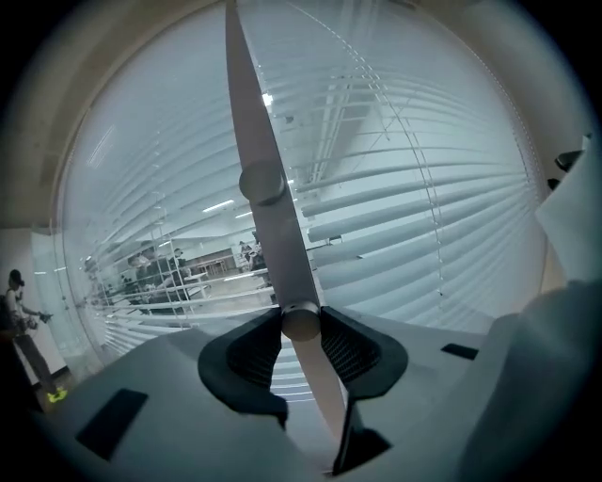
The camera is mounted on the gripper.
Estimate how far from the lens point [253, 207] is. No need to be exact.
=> Depth: 10 centimetres.
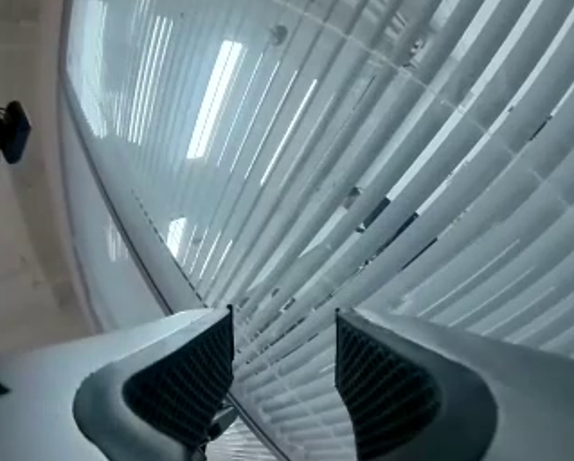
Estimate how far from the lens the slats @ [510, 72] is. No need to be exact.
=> Depth: 12 centimetres.
